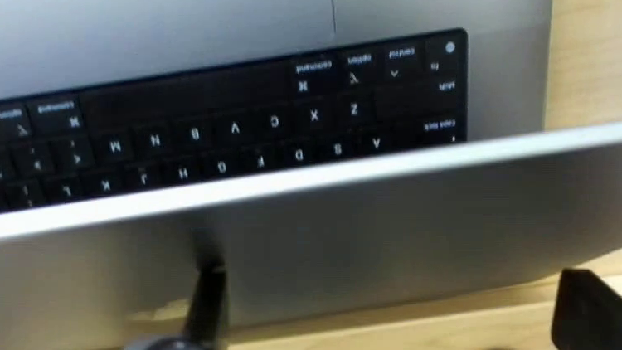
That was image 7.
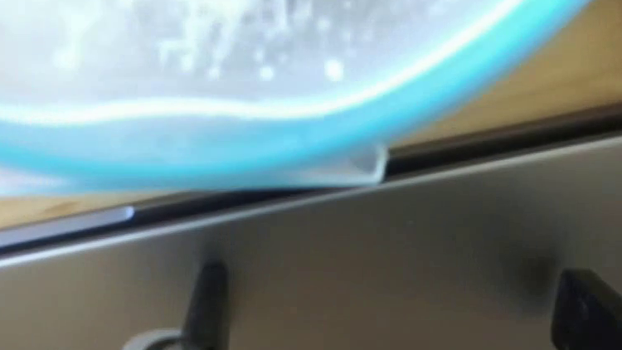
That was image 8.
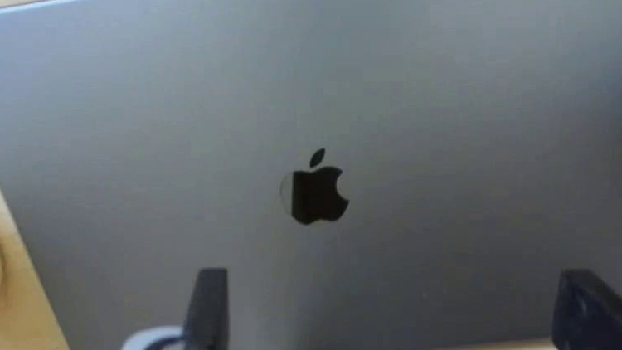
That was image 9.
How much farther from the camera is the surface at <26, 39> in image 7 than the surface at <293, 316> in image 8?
8.3 cm
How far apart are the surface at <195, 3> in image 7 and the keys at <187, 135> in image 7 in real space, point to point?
~5.8 cm
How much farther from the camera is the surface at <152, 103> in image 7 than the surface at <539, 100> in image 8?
10.1 cm
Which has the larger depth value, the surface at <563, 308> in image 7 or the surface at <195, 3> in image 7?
the surface at <195, 3> in image 7
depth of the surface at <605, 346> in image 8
~13.7 cm
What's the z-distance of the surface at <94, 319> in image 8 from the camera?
~16.2 cm
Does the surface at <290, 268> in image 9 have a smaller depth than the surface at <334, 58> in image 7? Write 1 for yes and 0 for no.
0
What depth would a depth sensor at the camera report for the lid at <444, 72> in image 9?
~31.7 cm
